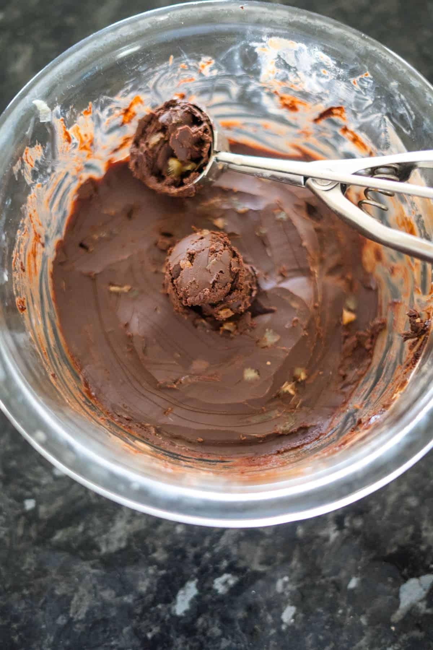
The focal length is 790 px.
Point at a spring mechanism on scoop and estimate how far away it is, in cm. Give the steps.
Location: (367, 191)
Endpoints: (364, 212), (393, 164)
Size in the image = √((393 − 364)² + (212 − 164)²) = 56 px
Real size ≈ 2.2 cm
Depth = focal length × real size ÷ size in the image = 790 × 2.2 ÷ 56 = 31.0 cm
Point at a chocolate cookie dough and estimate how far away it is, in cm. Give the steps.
Location: (206, 350)
Endpoints: (55, 259), (367, 363)
Size in the image = √((367 − 55)² + (363 − 259)²) = 329 px
Real size ≈ 14.7 cm
Depth = focal length × real size ÷ size in the image = 790 × 14.7 ÷ 329 = 35.3 cm
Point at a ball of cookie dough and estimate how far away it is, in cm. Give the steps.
Location: (171, 148)
Endpoints: (158, 191), (186, 101)
Size in the image = √((186 − 158)² + (191 − 101)²) = 94 px
Real size ≈ 4.1 cm
Depth = focal length × real size ÷ size in the image = 790 × 4.1 ÷ 94 = 34.5 cm
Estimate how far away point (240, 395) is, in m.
0.349
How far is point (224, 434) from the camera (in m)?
0.351
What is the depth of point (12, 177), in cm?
33.0
